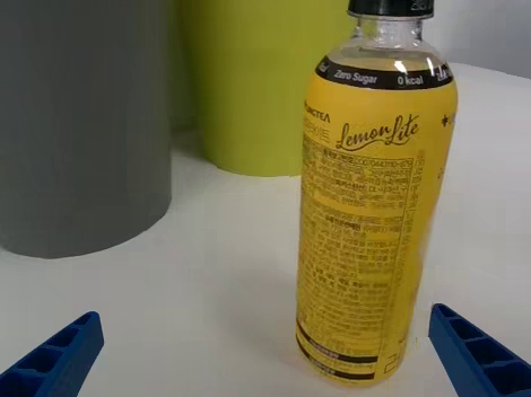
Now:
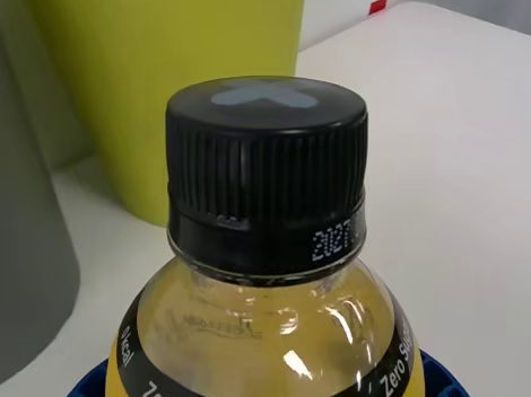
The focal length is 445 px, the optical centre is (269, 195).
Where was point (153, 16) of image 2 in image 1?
out of view
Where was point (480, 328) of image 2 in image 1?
[520, 245]
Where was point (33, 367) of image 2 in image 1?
[135, 242]
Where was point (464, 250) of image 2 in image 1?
[504, 201]
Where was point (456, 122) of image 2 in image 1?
[496, 130]
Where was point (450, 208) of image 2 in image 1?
[491, 177]
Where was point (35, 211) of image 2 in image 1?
[164, 106]
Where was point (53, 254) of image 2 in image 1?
[166, 153]
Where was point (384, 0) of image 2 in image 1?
hidden
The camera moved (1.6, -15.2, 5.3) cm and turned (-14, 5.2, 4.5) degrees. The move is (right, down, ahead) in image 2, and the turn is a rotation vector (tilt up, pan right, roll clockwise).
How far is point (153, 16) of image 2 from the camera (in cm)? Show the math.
Match in image 1: out of view, so can't triangulate
Estimated depth: about 23.1 cm
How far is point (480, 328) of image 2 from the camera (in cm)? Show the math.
Match in image 1: (520, 245)
Lens distortion: small
Without the rotation = (520, 245) rotated by (14, -5.2, -4.5) degrees = (470, 118)
Parallax in y = 118 - 328 = -210 px
Pixels from centre = 118 - 195 = -77 px
Depth = (focal length * move down - pixels from centre * move ahead) / parallax = (445 * (-15.2) - (-77) * 5.3) / (-210) = (-6764 - (-408.1)) / (-210) = -6355.9 / (-210) = 30.3 cm
